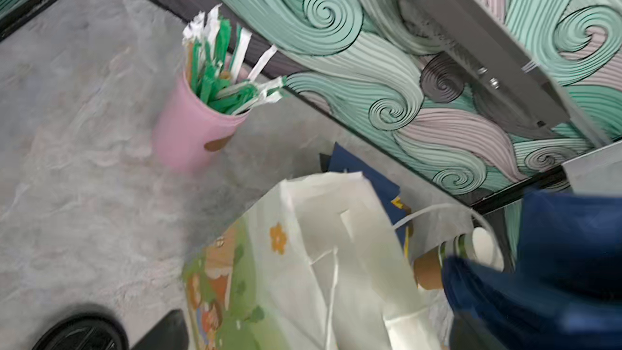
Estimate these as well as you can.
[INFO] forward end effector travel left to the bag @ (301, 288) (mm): 117
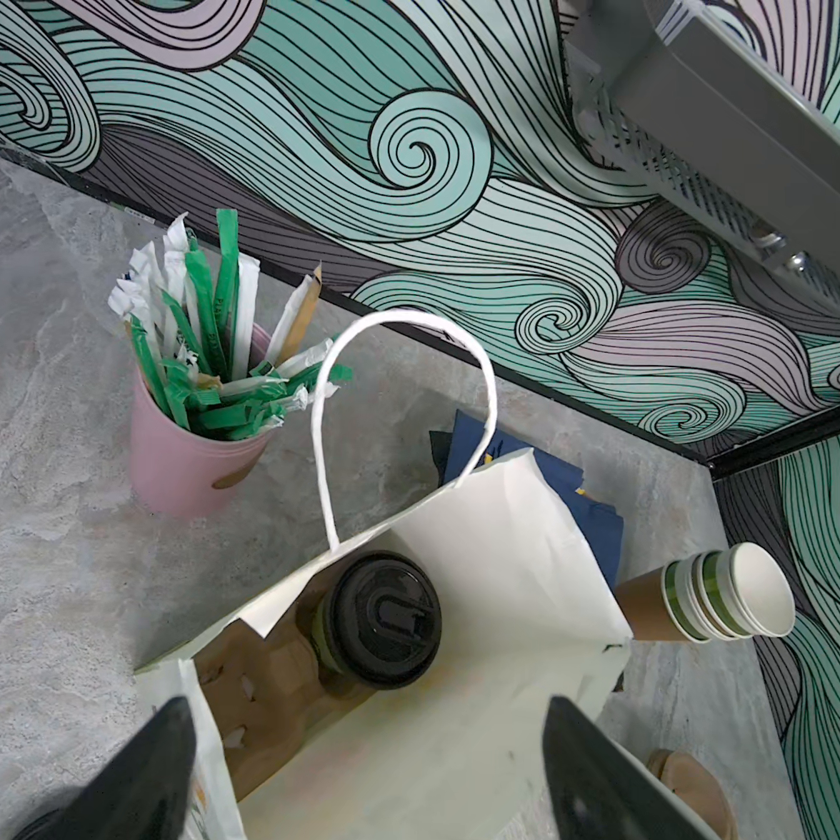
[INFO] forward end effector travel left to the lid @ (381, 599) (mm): 193
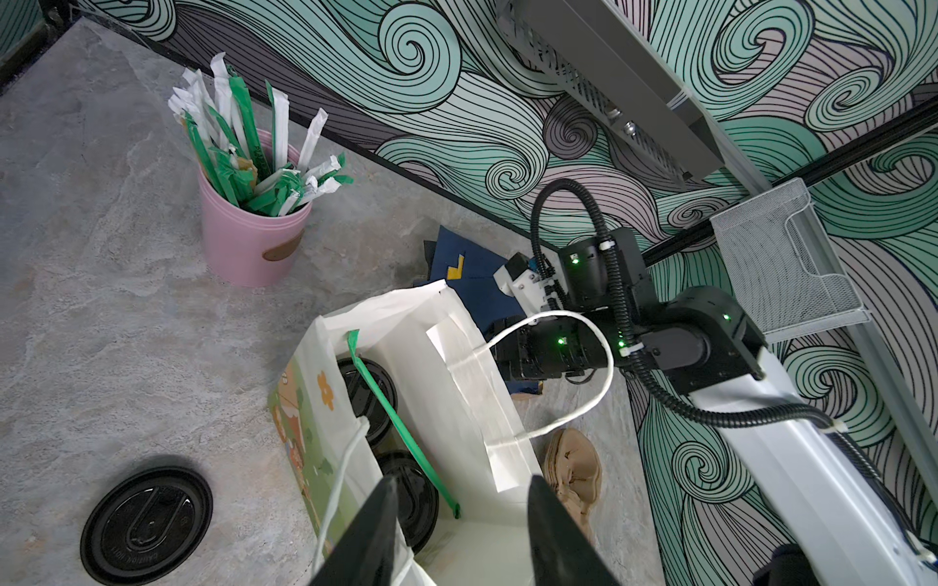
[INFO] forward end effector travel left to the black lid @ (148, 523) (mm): 122
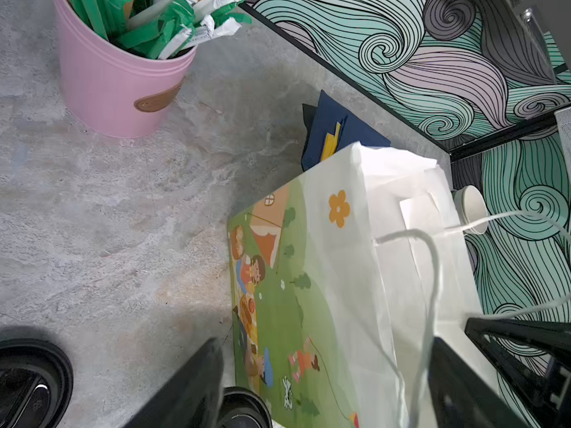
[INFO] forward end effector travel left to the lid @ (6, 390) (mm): 72
